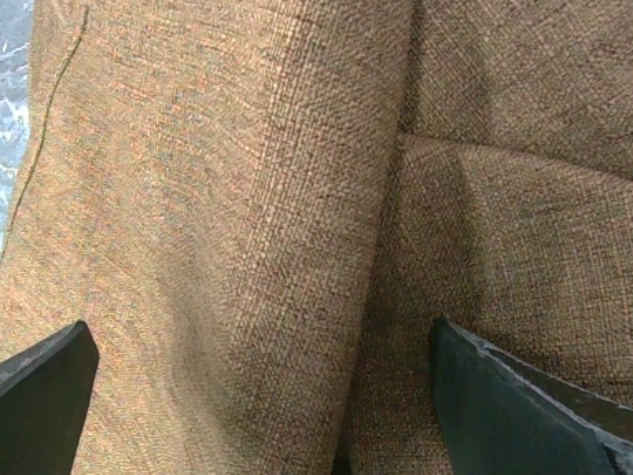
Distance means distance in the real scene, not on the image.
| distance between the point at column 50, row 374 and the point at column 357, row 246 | 3 inches. |
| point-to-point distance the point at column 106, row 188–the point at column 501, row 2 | 5 inches. |
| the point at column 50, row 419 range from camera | 4 inches. |
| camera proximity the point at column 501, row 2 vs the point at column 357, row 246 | The point at column 357, row 246. |
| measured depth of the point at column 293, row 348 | 5 inches. |
